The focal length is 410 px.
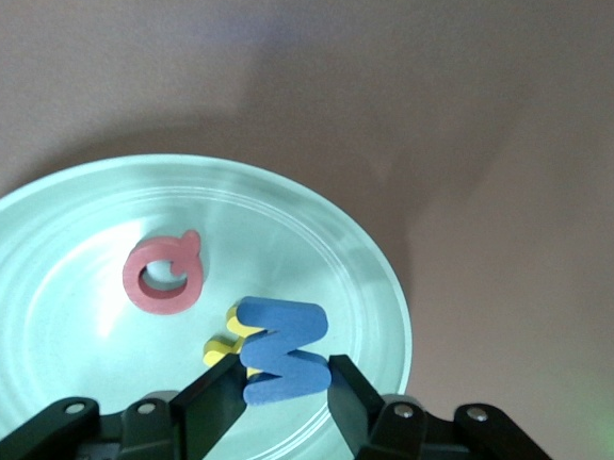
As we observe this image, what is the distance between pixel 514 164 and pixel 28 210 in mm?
199

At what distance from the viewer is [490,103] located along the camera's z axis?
17.7 cm

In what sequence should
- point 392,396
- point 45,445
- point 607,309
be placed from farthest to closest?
1. point 607,309
2. point 392,396
3. point 45,445

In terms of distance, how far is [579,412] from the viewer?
267 millimetres

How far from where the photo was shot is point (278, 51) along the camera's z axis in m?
0.155

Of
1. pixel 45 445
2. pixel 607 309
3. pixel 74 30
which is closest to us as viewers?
pixel 45 445

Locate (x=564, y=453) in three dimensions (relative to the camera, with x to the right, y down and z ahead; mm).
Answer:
(178, 154, 281)

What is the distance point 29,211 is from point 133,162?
0.044 m

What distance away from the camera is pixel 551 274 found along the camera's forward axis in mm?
219

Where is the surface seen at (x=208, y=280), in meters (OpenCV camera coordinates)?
(-0.043, 0.022, 0.181)

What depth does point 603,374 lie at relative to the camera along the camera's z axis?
0.257 meters

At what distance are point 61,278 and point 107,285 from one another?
0.058 ft

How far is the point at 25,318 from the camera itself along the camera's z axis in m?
0.173

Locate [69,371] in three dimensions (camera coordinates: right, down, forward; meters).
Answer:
(-0.107, 0.064, 0.187)

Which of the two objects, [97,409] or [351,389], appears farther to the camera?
[351,389]

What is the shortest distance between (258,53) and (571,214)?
17.2 centimetres

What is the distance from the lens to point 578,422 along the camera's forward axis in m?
0.271

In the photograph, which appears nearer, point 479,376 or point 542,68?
point 542,68

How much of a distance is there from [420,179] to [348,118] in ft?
0.144

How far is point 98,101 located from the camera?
151 millimetres

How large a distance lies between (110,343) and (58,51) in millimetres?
120

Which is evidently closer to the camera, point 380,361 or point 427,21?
point 427,21

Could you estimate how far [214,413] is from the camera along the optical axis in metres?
0.126
